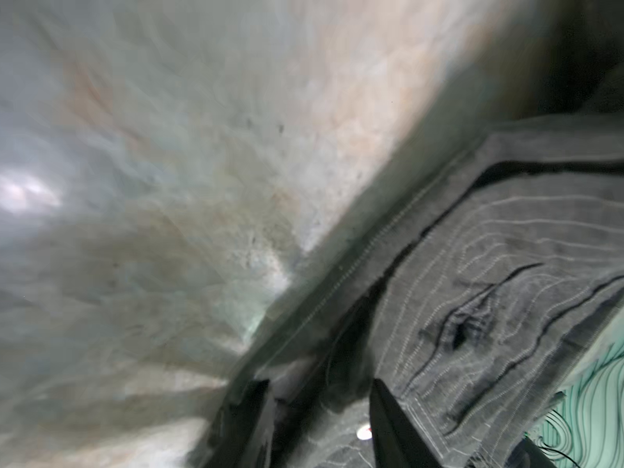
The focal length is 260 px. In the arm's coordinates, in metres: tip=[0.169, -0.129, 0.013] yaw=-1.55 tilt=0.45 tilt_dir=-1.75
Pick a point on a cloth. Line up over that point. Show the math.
Cloth: pixel (469, 301)
Spot straight below the gripper: (317, 391)
Error right in the image ≈ 0.070 m
Error up in the image ≈ 0.014 m
Image right, in the arm's axes = (cos(yaw), sin(yaw)) = (cos(-1.55), sin(-1.55)) = (0.021, -1.000)
Image up, in the arm's axes = (-sin(yaw), cos(yaw)) = (1.000, 0.021)
Move = error right × image right + error up × image up = 0.070 × (0.021, -1.000) + 0.014 × (1.000, 0.021) = (0.015, -0.070) m
New position = tip + move = (0.169, -0.129) + (0.015, -0.070) = (0.184, -0.199) m
Distance to move = √(0.015² + (-0.070)²) = 0.072 m
Lined up before moving (within 0.02 m)? 0.072 ≥ 0.02, so no
